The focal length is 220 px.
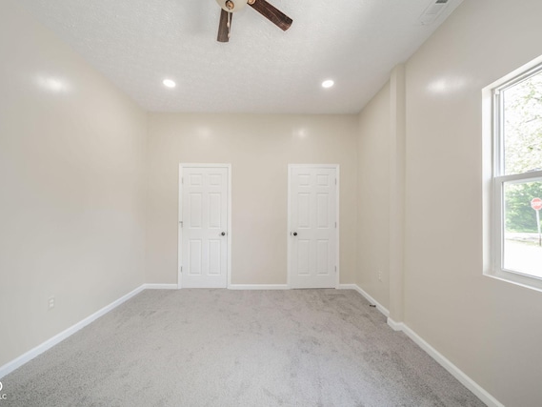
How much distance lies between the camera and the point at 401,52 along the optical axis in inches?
92.0

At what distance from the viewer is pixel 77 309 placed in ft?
7.85

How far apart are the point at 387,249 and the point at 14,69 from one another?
4075 mm

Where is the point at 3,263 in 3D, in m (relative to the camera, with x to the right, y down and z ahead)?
(-2.07, 0.46, 1.70)

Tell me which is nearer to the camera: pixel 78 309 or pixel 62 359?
pixel 62 359

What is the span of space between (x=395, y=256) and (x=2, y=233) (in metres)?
3.57

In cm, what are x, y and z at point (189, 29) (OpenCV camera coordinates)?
(-75, -159, 203)

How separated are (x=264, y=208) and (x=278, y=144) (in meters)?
1.12

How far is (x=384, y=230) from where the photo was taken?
297 centimetres

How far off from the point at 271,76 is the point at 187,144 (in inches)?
73.3

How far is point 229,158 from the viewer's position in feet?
12.5

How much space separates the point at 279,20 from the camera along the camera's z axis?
1.64 meters

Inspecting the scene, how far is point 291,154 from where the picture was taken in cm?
384

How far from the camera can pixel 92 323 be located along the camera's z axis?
2535mm

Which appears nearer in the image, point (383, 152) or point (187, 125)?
point (383, 152)

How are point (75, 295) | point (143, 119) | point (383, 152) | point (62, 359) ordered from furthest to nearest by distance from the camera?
point (143, 119), point (383, 152), point (75, 295), point (62, 359)

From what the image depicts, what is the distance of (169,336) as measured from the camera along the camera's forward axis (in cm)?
230

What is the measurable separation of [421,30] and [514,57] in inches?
36.6

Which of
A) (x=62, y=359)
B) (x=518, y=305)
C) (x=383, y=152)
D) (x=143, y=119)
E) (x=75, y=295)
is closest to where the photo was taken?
(x=518, y=305)

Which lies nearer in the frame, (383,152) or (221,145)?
(383,152)

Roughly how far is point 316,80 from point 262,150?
1391 mm

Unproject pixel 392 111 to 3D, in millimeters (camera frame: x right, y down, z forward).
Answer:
(1387, -1045, 2575)

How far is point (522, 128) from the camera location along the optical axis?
1.46 meters
